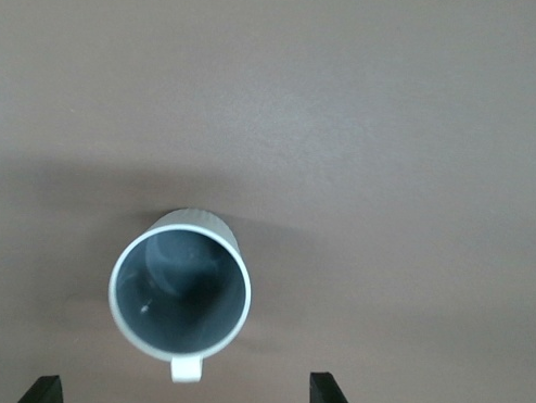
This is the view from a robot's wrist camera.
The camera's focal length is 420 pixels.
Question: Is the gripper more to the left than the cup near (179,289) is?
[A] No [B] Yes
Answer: A

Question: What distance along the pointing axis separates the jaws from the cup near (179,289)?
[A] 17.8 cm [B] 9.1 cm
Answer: A

